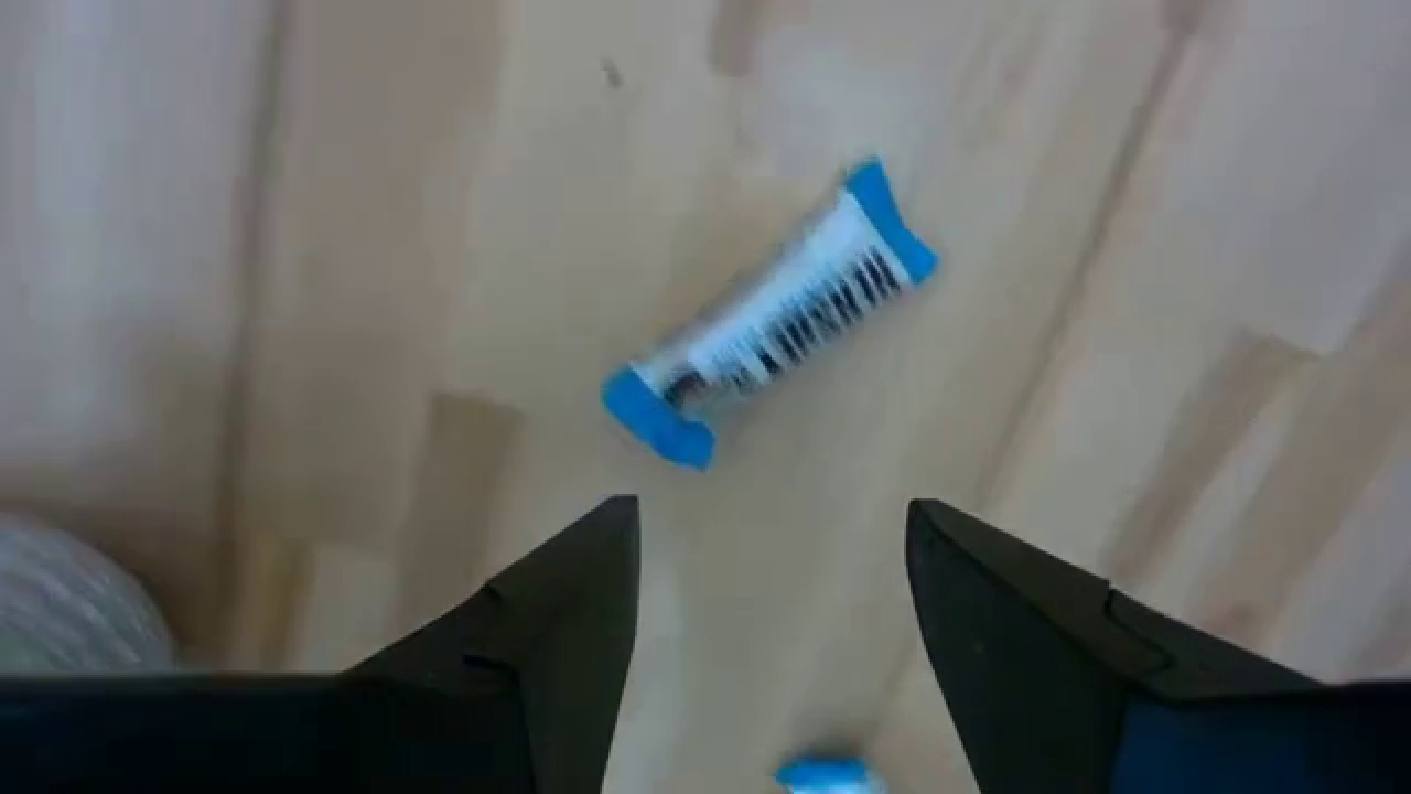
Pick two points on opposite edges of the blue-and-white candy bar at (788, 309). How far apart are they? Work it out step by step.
True span ≈ 9.0 cm
Endpoints: (639, 439), (901, 213)
Span in pixels = √((901 - 639)² + (439 - 213)²) = 346 px
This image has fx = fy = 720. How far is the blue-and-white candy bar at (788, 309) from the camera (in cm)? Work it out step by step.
Distance from the camera = focal length × true span / span in pixels = 720 × 9.0 / 346 = 18.7 cm
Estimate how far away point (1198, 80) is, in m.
0.190
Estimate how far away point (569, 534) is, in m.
0.091
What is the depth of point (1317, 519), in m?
0.251
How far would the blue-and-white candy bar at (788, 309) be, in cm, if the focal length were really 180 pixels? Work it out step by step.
Distance from the camera = focal length × true span / span in pixels = 180 × 9.0 / 346 = 4.7 cm
